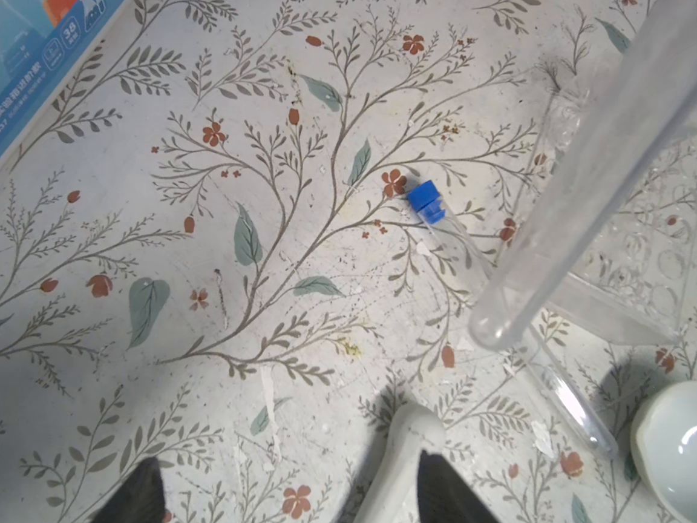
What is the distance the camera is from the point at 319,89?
24.1 centimetres

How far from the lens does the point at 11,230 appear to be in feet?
0.602

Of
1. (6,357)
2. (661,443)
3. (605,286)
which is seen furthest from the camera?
(605,286)

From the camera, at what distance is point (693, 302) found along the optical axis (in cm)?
27.2

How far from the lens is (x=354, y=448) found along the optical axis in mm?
207

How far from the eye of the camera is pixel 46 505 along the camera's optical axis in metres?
0.168

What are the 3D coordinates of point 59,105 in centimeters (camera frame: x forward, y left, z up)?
(20.1, 15.9, 8.0)

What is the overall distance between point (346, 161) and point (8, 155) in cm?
17.7

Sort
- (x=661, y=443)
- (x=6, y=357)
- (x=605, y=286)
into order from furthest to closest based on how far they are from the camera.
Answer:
1. (x=605, y=286)
2. (x=661, y=443)
3. (x=6, y=357)

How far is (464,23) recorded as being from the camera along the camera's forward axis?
10.83 inches

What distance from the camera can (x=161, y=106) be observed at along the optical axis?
21.5cm

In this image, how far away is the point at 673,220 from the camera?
0.280 m

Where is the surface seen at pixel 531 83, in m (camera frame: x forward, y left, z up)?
(0.278, -0.114, 0.107)

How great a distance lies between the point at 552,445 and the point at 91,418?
232mm

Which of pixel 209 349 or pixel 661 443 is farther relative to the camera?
pixel 661 443

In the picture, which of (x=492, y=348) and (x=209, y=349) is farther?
(x=492, y=348)

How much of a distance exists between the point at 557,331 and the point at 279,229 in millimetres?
163

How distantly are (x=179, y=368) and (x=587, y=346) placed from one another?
0.222 m

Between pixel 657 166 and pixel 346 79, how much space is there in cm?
20.3

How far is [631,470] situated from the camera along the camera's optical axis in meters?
0.241

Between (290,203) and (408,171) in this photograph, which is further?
(408,171)

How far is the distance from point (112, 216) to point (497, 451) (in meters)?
0.229

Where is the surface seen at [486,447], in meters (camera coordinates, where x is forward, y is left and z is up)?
(0.224, -0.068, -0.088)
